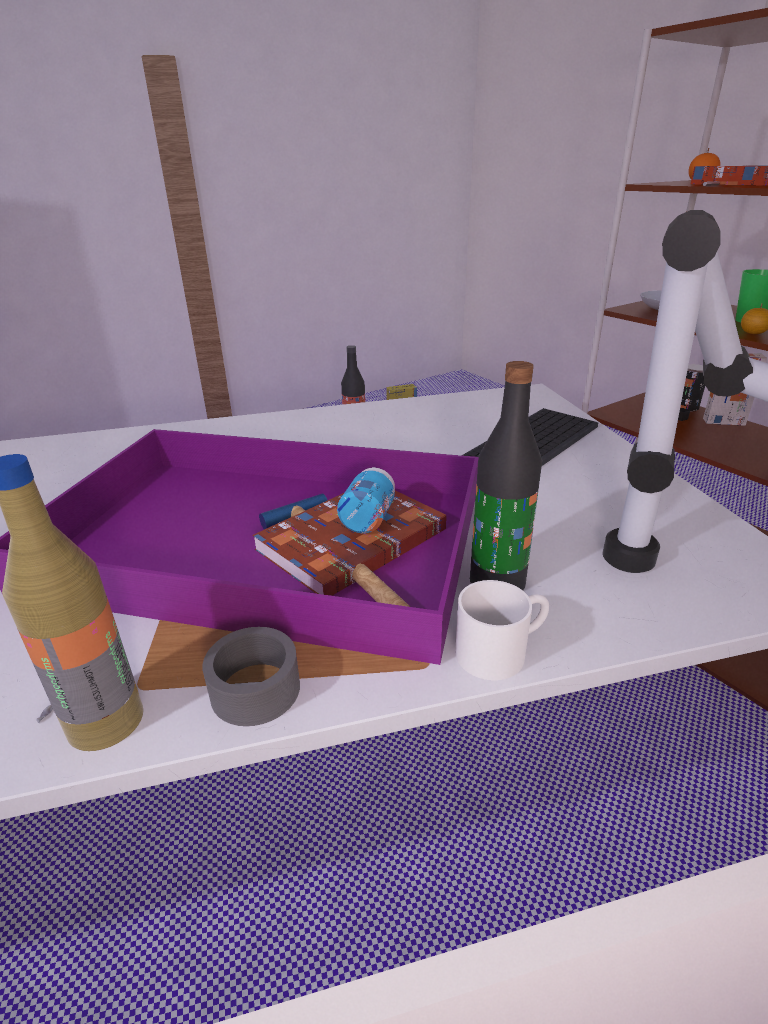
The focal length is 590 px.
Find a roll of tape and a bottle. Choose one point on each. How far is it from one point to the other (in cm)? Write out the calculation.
Roll of tape: at (258, 696), depth ~ 59.2 cm
Bottle: at (507, 487), depth ~ 69.5 cm
Gap across the image ~ 34.5 cm
Depth gap = 69.5 - 59.2 = 10.3 cm
Distance = sqrt(gap across the image**2 + depth gap**2) = sqrt(34.5**2 + 10.3**2) = 36.0 cm
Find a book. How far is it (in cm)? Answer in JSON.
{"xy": [341, 548], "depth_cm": 83.5}
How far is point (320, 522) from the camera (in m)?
0.90
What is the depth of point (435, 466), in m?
0.99
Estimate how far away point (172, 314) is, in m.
2.78
